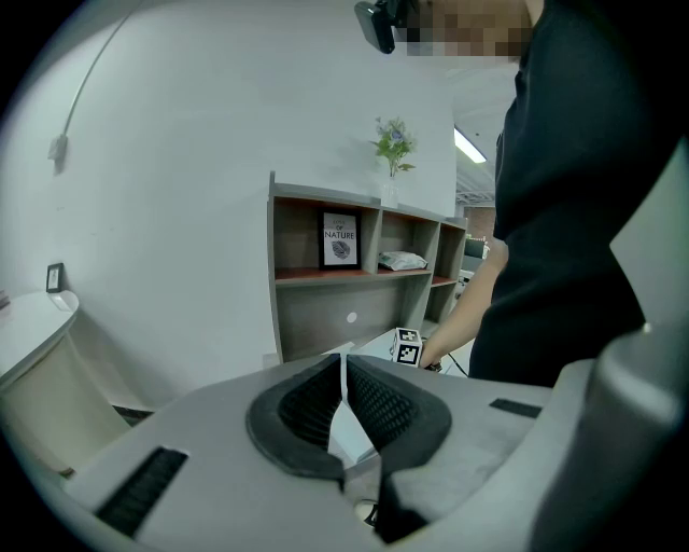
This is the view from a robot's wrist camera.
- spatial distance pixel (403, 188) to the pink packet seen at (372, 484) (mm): not visible
- farther from viewpoint pixel (472, 176) vs pixel (235, 355): pixel (472, 176)
